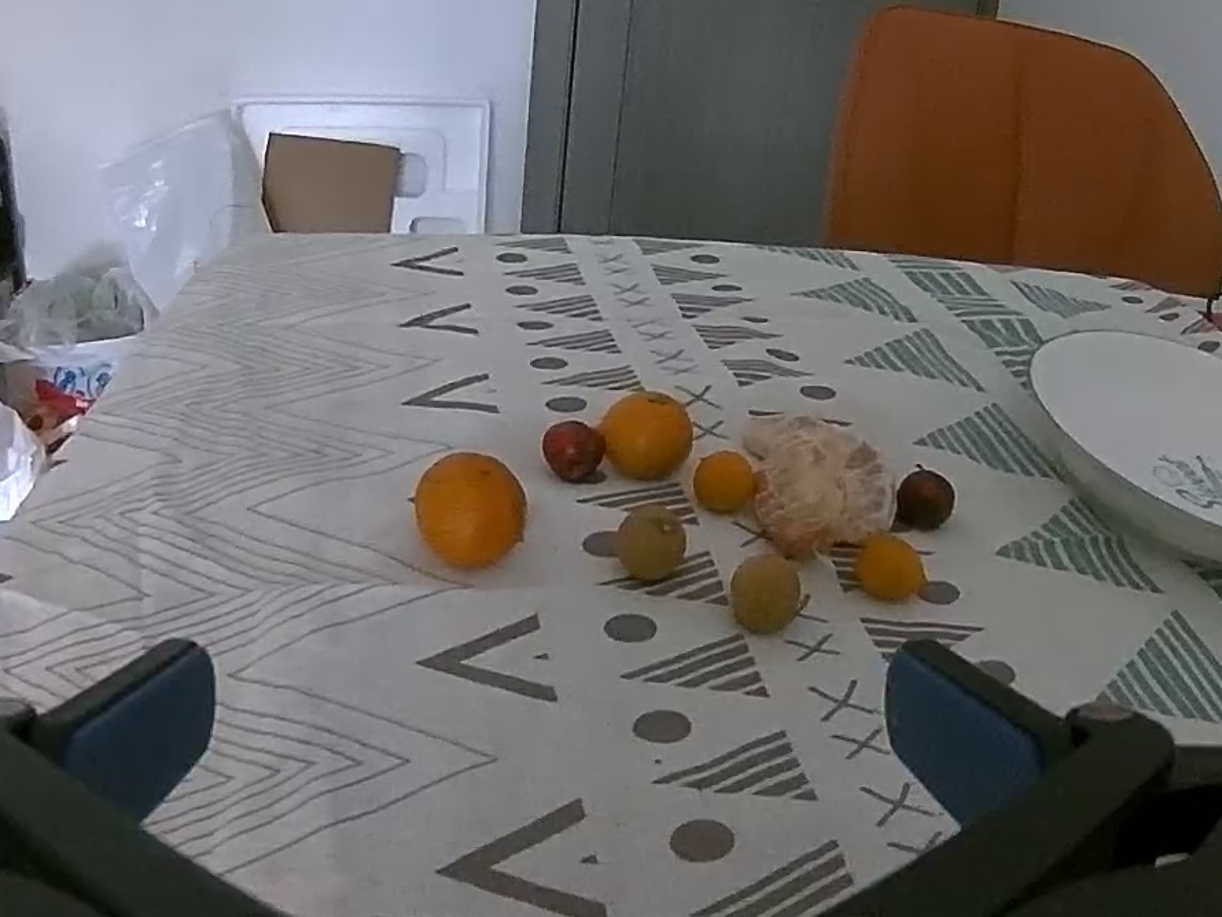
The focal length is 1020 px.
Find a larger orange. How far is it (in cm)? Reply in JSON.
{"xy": [470, 508], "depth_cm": 36.4}
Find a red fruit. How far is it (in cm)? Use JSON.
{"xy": [569, 446], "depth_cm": 42.4}
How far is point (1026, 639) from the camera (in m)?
0.358
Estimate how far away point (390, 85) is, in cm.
178.9
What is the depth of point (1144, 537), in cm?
41.8
